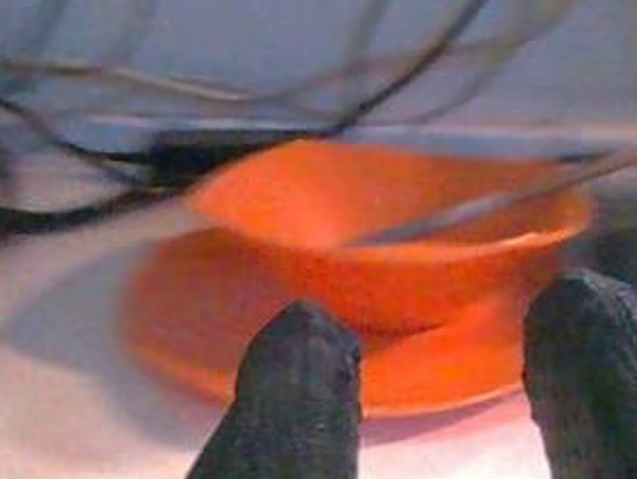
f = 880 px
How far back from the lens is pixel 535,392?
A. 10 cm
B. 5 cm
C. 21 cm
Answer:
A. 10 cm
How far back from the lens is pixel 297,108?
A. 204 cm
B. 68 cm
C. 117 cm
Answer:
B. 68 cm
Find the depth of pixel 16,301.
A. 22 cm
B. 45 cm
Answer:
B. 45 cm
Find the depth of pixel 258,469.
A. 32 cm
B. 7 cm
C. 15 cm
Answer:
B. 7 cm
Now determine: pixel 472,411 or pixel 50,149, which is farther from the camera?
A. pixel 472,411
B. pixel 50,149
Answer:
B. pixel 50,149
What distance is pixel 421,430 from the camera at?
A. 7 cm
B. 32 cm
C. 15 cm
D. 68 cm
Answer:
B. 32 cm
distance pixel 297,108 and pixel 50,149
A. 9 cm
B. 19 cm
C. 6 cm
D. 13 cm
Answer:
B. 19 cm
